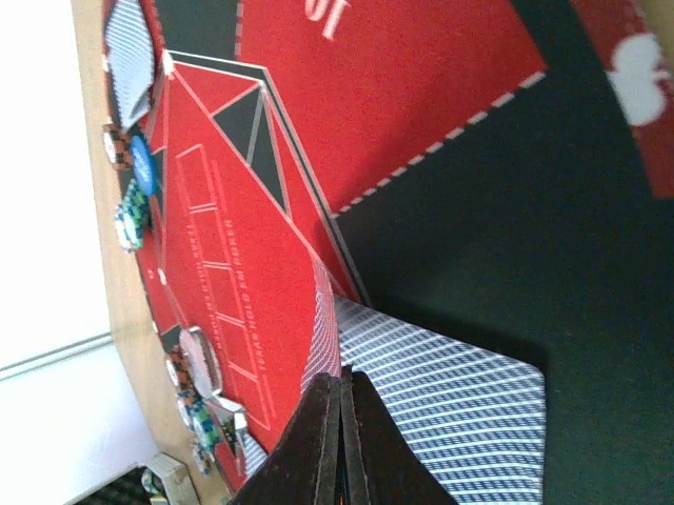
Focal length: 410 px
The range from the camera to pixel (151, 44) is 25.2 cm.
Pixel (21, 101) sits 46.3 cm from the camera.
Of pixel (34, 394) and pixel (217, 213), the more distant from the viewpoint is pixel (34, 394).
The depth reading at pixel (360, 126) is 13.4 cm.
